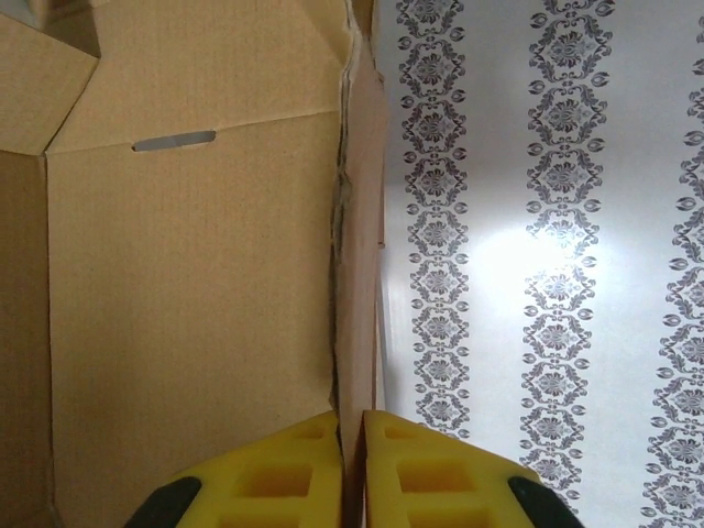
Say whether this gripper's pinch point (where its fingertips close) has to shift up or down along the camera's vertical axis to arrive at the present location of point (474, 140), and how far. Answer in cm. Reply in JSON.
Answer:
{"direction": "up", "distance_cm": 17.3}

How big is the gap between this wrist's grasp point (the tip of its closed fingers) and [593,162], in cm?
43.1

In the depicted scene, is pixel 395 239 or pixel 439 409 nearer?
pixel 395 239

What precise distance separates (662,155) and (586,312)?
0.562ft

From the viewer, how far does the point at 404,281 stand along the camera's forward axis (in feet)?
1.771

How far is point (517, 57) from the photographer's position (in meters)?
0.424

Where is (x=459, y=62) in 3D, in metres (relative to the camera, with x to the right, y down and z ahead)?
(0.111, -0.214, 0.446)

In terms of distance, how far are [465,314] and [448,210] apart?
12.7 centimetres

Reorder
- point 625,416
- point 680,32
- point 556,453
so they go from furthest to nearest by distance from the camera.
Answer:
point 556,453, point 625,416, point 680,32

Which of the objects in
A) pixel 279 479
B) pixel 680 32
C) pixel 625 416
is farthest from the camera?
pixel 625 416

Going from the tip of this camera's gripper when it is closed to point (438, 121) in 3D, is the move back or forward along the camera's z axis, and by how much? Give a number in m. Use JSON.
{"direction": "forward", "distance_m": 0.377}

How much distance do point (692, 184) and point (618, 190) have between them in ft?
0.194

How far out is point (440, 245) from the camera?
51.0 centimetres

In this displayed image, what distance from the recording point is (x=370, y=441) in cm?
7.6

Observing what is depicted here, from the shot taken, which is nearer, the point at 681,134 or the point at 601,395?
the point at 681,134

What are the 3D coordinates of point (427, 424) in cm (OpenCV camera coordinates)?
(10.2, 21.1, 58.6)

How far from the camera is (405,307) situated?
54.9 cm

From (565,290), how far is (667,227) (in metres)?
0.111

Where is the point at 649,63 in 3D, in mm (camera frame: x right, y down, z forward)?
(268, -185, 386)

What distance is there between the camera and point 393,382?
587 millimetres

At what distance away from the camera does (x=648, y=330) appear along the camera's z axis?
44.7 cm

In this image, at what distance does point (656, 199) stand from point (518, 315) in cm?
17.8

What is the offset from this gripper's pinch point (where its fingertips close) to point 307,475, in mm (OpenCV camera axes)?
(-8, -2, -24)

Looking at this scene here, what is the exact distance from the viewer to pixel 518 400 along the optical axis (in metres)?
0.526

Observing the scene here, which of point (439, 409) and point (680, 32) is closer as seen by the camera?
point (680, 32)

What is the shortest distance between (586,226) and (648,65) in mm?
153

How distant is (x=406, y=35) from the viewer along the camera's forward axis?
0.458 metres
